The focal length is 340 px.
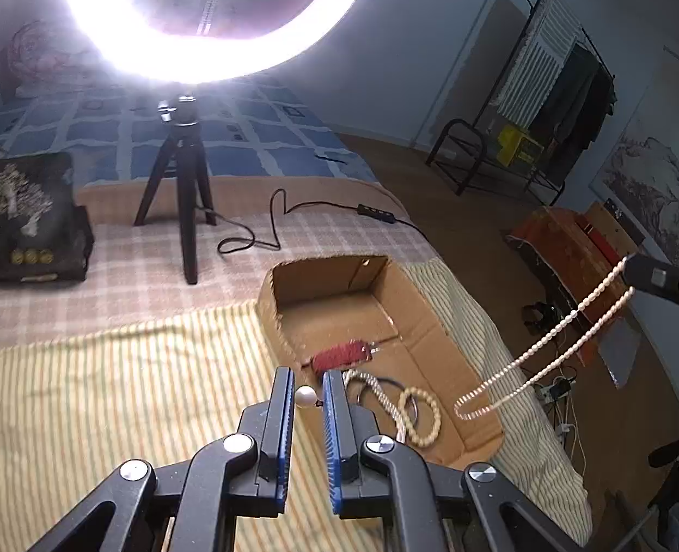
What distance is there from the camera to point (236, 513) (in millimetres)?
63

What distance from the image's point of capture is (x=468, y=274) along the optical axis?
49.74 inches

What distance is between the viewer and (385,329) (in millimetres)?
399

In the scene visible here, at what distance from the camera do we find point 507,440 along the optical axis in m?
0.356

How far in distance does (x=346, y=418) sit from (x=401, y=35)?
1989 mm

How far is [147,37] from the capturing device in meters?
0.188

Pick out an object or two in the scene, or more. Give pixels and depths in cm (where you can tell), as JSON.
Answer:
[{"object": "black snack bag", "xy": [3, 217]}, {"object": "red tassel", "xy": [341, 356], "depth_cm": 28.7}, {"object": "beaded bracelet", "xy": [422, 418]}, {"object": "long pearl necklace", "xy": [544, 340]}, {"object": "pearl strand", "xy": [384, 396]}, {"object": "tripod", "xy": [183, 184], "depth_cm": 31.0}]

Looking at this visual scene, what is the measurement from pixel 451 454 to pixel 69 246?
0.453 m

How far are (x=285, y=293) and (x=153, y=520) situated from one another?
309mm

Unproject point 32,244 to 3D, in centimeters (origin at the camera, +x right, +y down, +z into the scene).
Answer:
(-30.4, -3.7, 23.0)

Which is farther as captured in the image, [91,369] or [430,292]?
[430,292]

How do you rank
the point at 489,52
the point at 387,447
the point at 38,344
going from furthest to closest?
1. the point at 489,52
2. the point at 38,344
3. the point at 387,447

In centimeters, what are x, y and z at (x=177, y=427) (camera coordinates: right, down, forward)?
(-13.5, 12.8, 23.9)

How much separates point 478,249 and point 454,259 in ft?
0.790

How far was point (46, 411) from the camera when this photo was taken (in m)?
0.188

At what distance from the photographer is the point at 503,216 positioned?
1929mm

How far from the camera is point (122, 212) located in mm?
384

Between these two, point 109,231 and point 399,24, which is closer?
point 109,231
